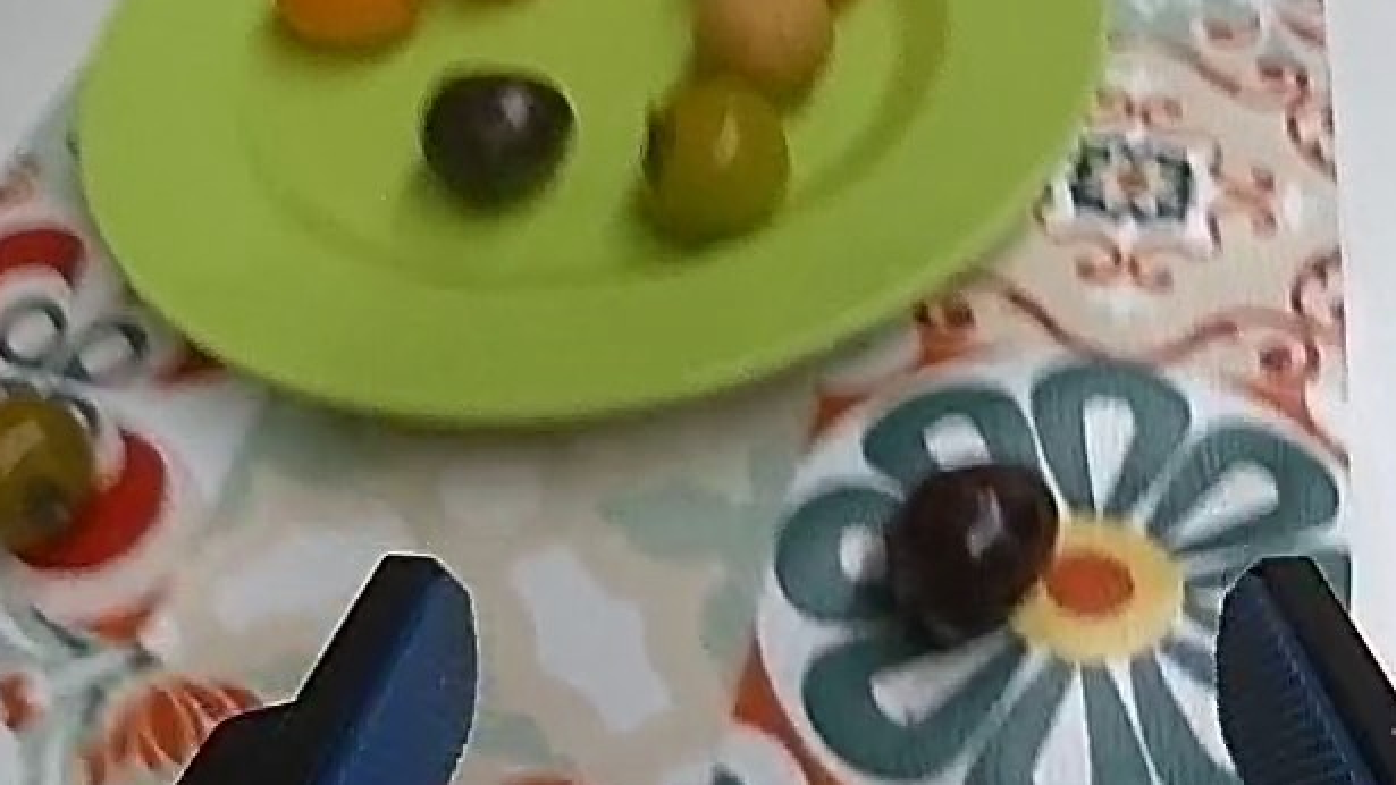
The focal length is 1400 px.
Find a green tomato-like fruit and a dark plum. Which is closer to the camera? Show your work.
Green tomato-like fruit: pixel (21, 461), depth ≈ 20.7 cm
Dark plum: pixel (493, 134), depth ≈ 25.7 cm
Depths: 20.7 < 25.7
Answer: green tomato-like fruit
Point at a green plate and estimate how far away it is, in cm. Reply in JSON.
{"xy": [943, 203], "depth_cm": 24.9}
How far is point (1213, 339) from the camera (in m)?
0.250
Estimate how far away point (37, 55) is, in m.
0.318
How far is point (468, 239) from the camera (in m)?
0.263
